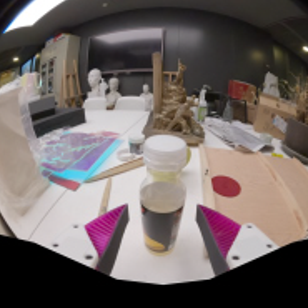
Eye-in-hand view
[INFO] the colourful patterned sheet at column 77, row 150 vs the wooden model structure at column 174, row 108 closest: The colourful patterned sheet.
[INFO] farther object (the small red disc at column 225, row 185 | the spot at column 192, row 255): The small red disc at column 225, row 185.
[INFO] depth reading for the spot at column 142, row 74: 2300 mm.
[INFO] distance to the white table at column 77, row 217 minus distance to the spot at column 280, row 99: -445 mm.
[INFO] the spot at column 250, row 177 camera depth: 384 mm.
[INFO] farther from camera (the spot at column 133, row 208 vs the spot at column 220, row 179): The spot at column 220, row 179.
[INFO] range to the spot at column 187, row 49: 1984 mm.
